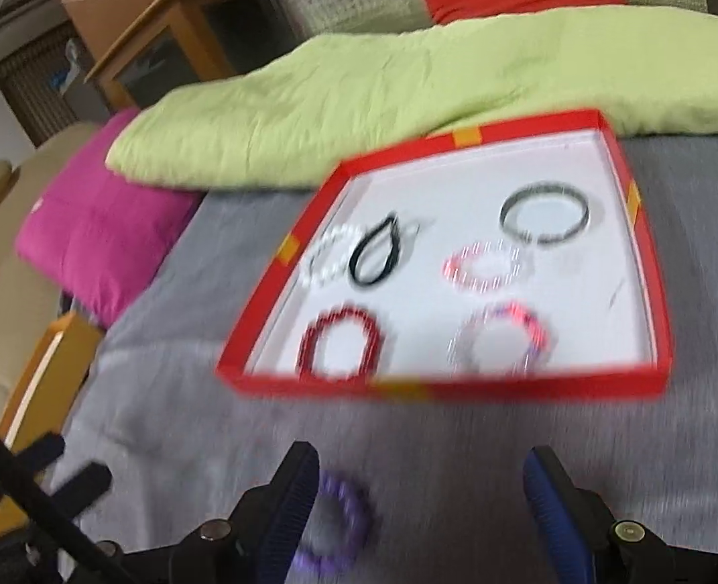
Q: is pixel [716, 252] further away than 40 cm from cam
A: No.
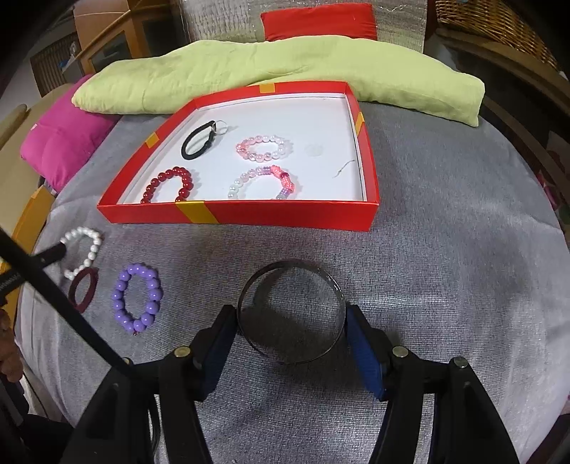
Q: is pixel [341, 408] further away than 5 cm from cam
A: Yes.
